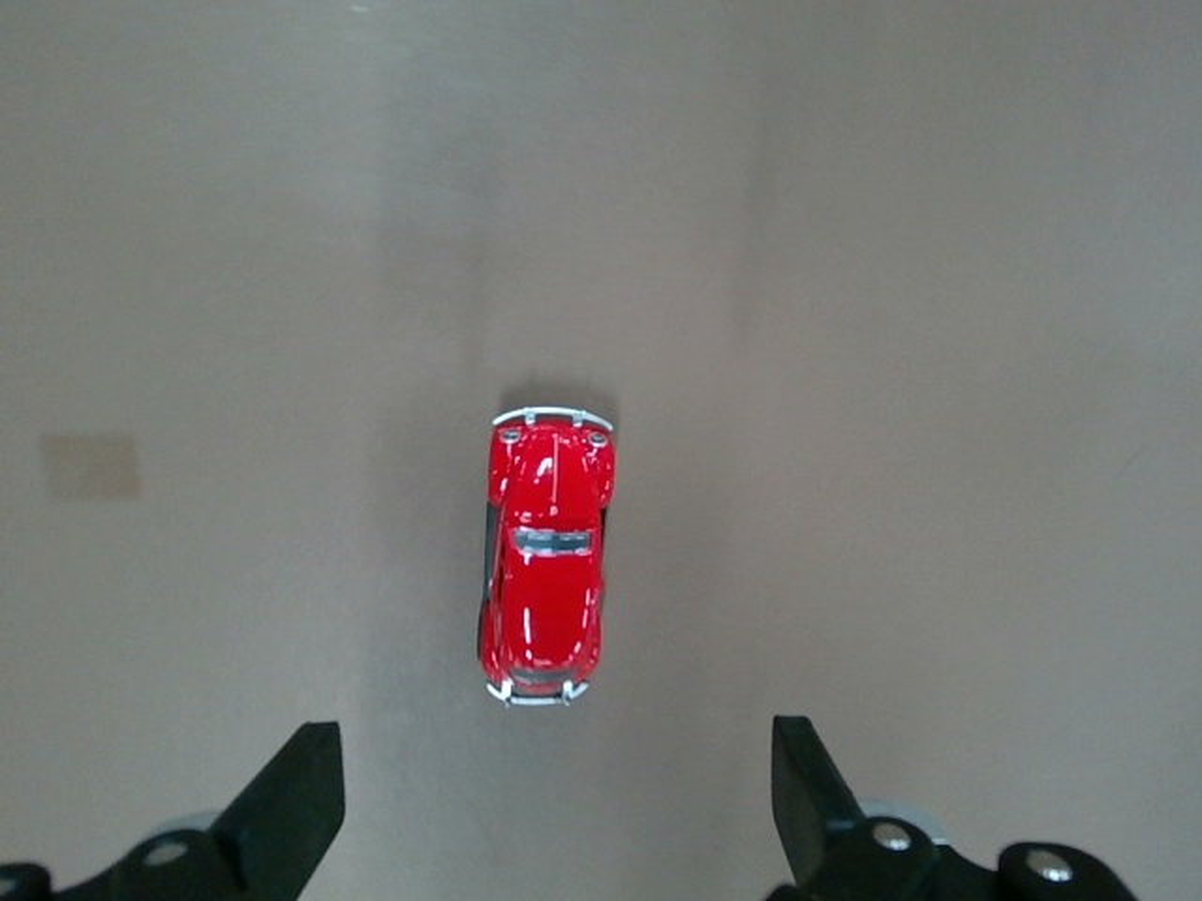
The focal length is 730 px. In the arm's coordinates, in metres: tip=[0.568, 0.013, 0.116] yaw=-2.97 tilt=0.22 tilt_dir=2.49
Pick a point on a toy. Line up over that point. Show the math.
Toy: pixel (553, 458)
Spot straight below the gripper: (537, 578)
Offset right in the image ≈ 0.008 m
Offset up in the image ≈ 0.039 m
Image right, in the arm's axes = (cos(yaw), sin(yaw)) = (cos(-2.97), sin(-2.97)) = (-0.985, -0.171)
Image up, in the arm's axes = (-sin(yaw), cos(yaw)) = (0.171, -0.985)
Move = offset right * image right + offset up * image up = 0.008 * (-0.985, -0.171) + 0.039 * (0.171, -0.985) = (-0.001, -0.040) m
Target = tip + move = (0.568, 0.013) + (-0.001, -0.040) = (0.567, -0.027) m
Distance to move = sqrt((-0.001)^2 + (-0.040)^2) = 0.040 m
Already lined up (within 0.02 m)? 0.040 >= 0.02, so no
